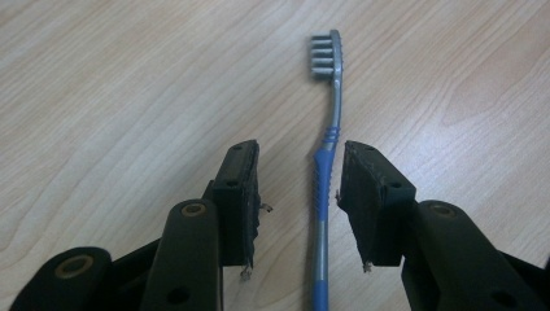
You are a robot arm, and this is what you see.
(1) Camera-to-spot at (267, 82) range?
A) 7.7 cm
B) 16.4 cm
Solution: B
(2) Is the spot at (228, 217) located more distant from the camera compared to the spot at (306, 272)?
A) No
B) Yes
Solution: A
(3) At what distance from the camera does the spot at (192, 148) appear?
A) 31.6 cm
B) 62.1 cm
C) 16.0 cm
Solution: C
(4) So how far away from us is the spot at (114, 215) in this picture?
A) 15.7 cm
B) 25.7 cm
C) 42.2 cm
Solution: A
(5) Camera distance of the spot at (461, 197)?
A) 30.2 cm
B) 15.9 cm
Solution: B
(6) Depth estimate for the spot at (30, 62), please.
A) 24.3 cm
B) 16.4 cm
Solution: B
